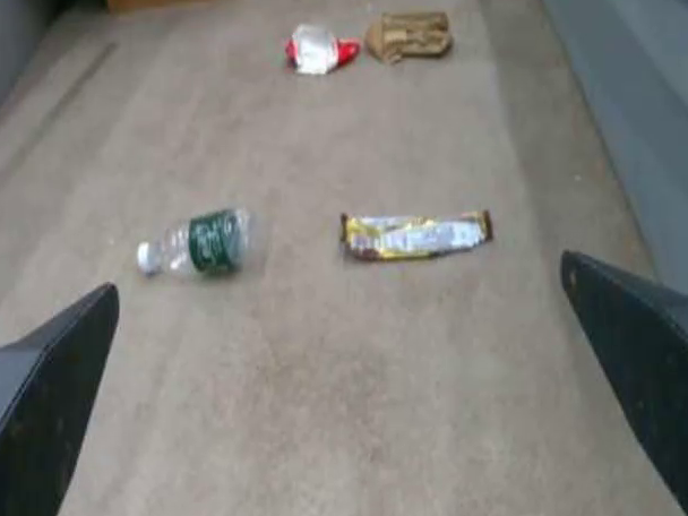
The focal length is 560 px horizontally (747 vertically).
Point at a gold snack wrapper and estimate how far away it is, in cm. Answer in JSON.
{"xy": [371, 237], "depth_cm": 77.0}
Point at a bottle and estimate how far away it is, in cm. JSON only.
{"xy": [208, 246], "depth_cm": 74.8}
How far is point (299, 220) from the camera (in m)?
0.84
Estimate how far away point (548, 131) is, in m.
0.90
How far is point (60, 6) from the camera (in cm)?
178.8
